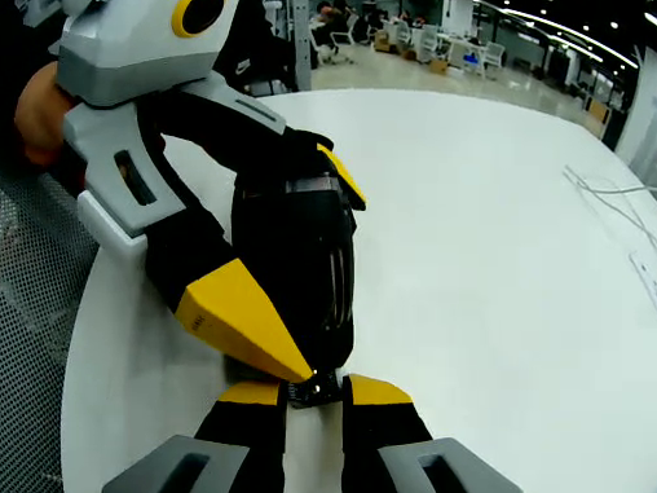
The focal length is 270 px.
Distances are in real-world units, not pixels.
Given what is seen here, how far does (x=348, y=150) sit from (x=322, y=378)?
0.736 ft

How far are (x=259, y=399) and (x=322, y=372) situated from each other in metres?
0.039

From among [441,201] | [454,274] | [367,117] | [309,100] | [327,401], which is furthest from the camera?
[309,100]

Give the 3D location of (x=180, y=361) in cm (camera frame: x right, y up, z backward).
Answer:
(-8.4, -6.7, -13.1)

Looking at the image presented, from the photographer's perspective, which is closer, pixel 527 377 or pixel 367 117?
pixel 527 377

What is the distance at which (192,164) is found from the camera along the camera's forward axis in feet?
0.870

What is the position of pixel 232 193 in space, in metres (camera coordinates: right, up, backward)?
(-0.086, 0.047, -0.232)

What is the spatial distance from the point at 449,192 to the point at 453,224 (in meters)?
0.044

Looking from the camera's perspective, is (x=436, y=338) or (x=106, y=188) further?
(x=436, y=338)

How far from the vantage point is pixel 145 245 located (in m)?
0.071

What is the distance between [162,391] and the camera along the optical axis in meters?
0.117

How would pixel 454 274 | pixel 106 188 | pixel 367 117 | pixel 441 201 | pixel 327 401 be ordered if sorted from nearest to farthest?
pixel 106 188, pixel 327 401, pixel 454 274, pixel 441 201, pixel 367 117

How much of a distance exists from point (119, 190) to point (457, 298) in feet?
0.605

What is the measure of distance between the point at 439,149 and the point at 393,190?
113mm

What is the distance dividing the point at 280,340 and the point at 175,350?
9.4 centimetres

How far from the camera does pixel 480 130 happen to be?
34.3cm

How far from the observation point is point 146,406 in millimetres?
109

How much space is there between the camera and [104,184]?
0.064 meters

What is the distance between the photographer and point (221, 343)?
83mm

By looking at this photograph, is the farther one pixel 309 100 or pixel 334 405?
pixel 309 100

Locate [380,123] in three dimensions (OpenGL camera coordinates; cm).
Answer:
(6.9, 15.7, -32.2)

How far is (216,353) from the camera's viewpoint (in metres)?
0.137

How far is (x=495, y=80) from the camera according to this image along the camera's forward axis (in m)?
3.170
